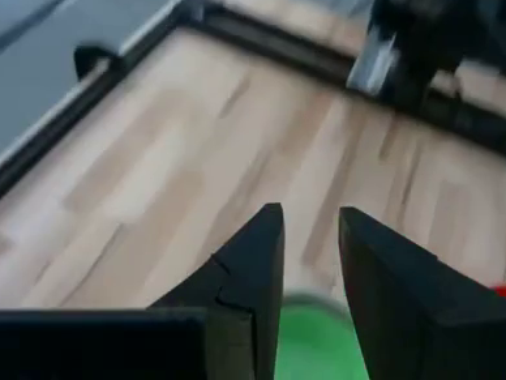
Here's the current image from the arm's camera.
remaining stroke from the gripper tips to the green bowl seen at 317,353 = 21.6 cm
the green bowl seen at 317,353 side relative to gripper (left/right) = right
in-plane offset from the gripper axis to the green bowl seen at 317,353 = 3.1 cm right, 26.5 cm down
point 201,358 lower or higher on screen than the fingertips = lower
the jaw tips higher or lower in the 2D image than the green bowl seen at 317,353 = higher
